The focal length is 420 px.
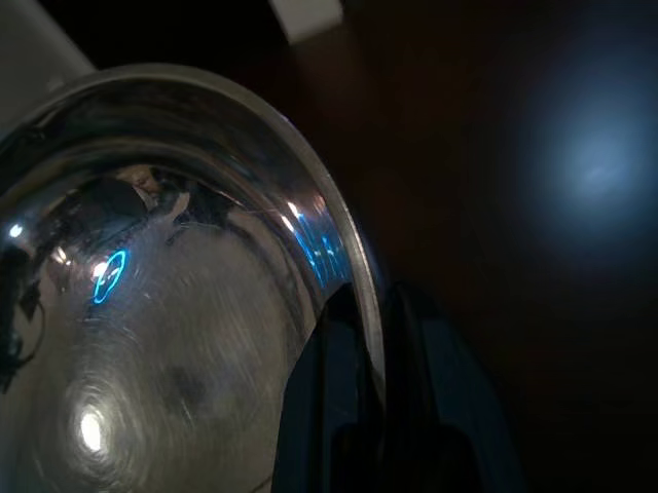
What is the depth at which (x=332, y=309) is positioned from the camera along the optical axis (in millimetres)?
88

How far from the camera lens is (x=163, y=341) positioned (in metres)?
0.14

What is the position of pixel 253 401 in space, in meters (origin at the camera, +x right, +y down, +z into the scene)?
(-0.023, 0.048, 0.126)

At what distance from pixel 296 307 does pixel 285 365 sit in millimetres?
18

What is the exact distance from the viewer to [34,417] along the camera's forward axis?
0.469 feet

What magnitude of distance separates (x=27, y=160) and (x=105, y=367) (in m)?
0.07

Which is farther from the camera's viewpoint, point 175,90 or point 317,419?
point 175,90

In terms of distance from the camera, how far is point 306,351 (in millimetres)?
81

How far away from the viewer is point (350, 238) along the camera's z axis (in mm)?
87

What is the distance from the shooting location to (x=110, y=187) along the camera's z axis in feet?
0.49

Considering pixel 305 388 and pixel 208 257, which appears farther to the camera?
pixel 208 257

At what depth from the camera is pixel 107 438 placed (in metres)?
0.13

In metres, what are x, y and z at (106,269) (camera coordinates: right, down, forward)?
(-0.081, 0.010, 0.152)

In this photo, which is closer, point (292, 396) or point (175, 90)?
point (292, 396)

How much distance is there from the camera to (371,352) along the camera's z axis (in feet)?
0.27

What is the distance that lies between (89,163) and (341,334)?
0.386ft

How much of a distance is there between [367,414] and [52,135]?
13.5cm

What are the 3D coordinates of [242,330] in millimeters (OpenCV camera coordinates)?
(-28, 28, 133)

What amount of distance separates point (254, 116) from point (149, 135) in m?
0.05

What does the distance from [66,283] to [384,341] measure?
0.13 metres

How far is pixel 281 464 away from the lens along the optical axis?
64 mm
